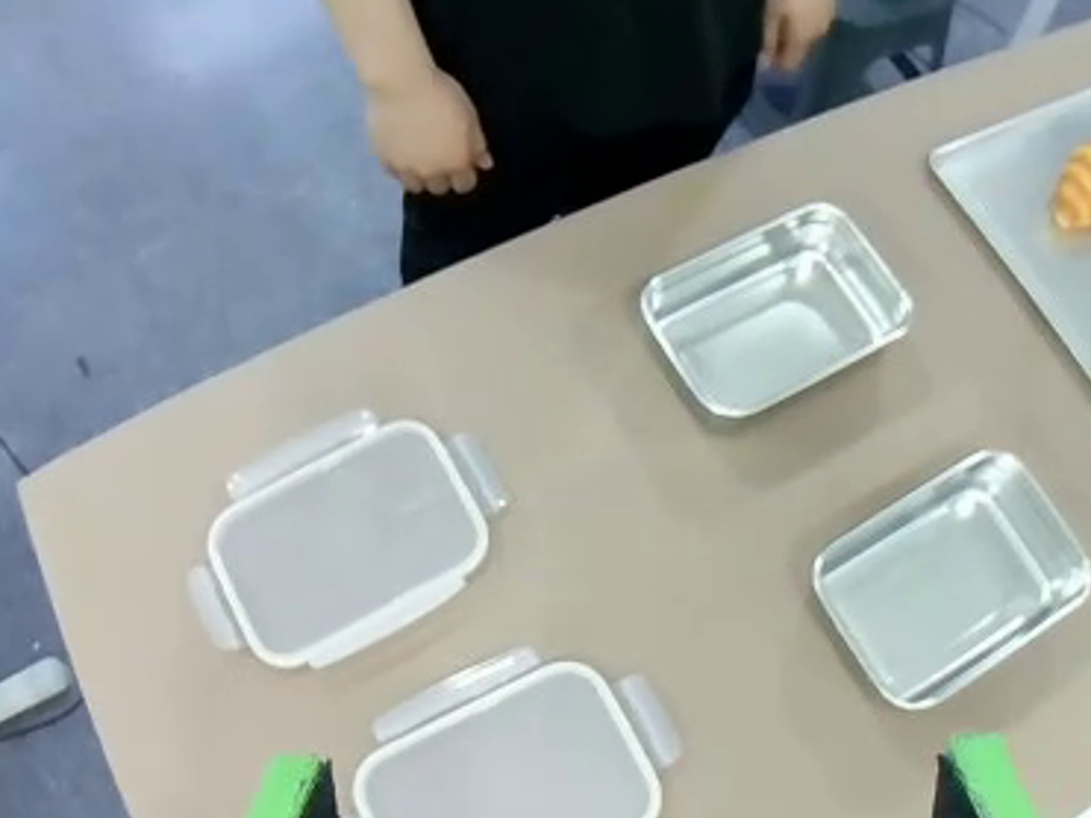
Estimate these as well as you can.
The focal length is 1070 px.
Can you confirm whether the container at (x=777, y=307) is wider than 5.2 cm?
Yes

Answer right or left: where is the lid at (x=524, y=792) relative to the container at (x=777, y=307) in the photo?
Left

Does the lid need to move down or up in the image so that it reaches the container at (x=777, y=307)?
Up

